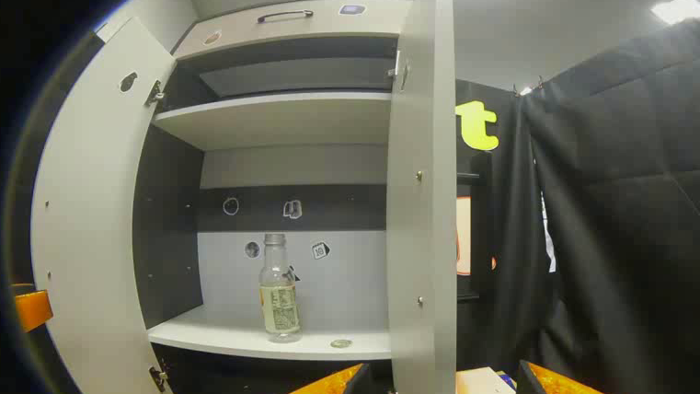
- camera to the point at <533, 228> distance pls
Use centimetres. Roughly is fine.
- 98 cm.
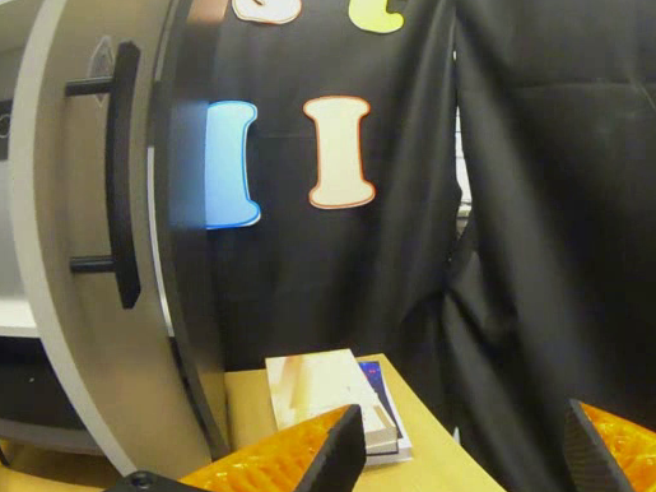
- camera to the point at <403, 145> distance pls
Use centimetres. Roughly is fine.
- 106 cm.
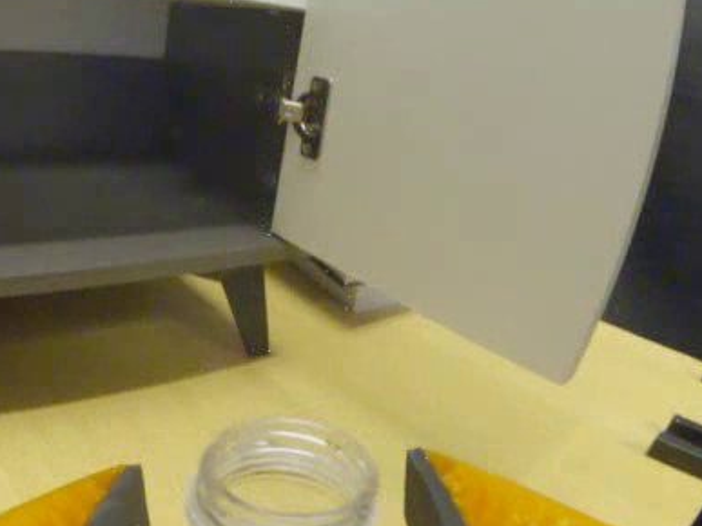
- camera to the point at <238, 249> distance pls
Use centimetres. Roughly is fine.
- 43 cm.
